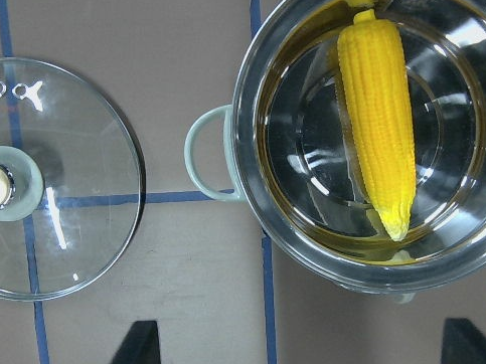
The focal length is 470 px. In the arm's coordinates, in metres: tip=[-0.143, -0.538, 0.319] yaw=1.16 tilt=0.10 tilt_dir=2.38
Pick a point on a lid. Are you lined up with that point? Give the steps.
Lid: pixel (39, 174)
Going straight down, the gripper lands at: (279, 241)
Offset right in the picture ~ -0.215 m
Offset up in the picture ~ 0.053 m
Picture right, in the arm's axes = (cos(yaw), sin(yaw)) = (cos(1.16), sin(1.16)) = (0.399, 0.917)
Picture up, in the arm's axes = (-sin(yaw), cos(yaw)) = (-0.917, 0.399)
Move = offset right * picture right + offset up * picture up = -0.215 * (0.399, 0.917) + 0.053 * (-0.917, 0.399) = (-0.134, -0.176) m
Target = tip + move = (-0.143, -0.538) + (-0.134, -0.176) = (-0.277, -0.714) m
Distance to move = sqrt((-0.134)**2 + (-0.176)**2) = 0.221 m
Lined up (within 0.02 m)? 0.221 >= 0.02, so no
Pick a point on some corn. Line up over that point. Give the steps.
Corn: pixel (370, 48)
Going straight down, the gripper lands at: (279, 241)
Offset right in the picture ~ 0.073 m
Offset up in the picture ~ 0.144 m
Picture right, in the arm's axes = (cos(yaw), sin(yaw)) = (cos(1.16), sin(1.16)) = (0.399, 0.917)
Picture up, in the arm's axes = (-sin(yaw), cos(yaw)) = (-0.917, 0.399)
Move = offset right * picture right + offset up * picture up = 0.073 * (0.399, 0.917) + 0.144 * (-0.917, 0.399) = (-0.103, 0.124) m
Target = tip + move = (-0.143, -0.538) + (-0.103, 0.124) = (-0.246, -0.414) m
Distance to move = sqrt((-0.103)**2 + 0.124**2) = 0.161 m
Lined up before moving (within 0.02 m)? 0.161 >= 0.02, so no
